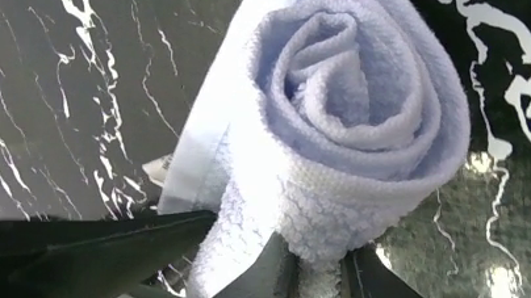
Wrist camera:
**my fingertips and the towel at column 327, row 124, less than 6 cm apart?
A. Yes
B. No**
A.

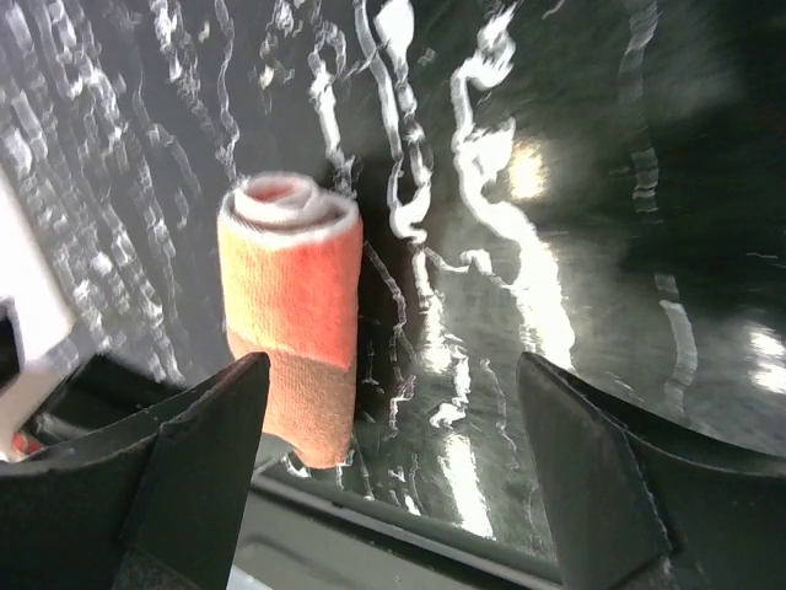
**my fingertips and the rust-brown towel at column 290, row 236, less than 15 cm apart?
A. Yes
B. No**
A.

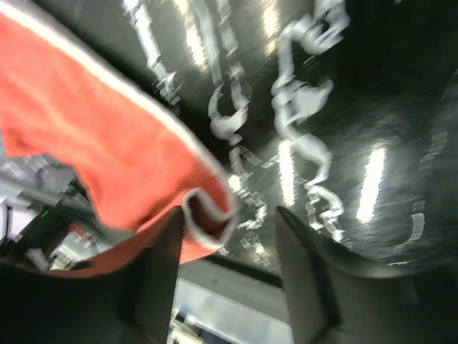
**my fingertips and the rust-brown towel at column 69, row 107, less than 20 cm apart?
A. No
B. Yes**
B.

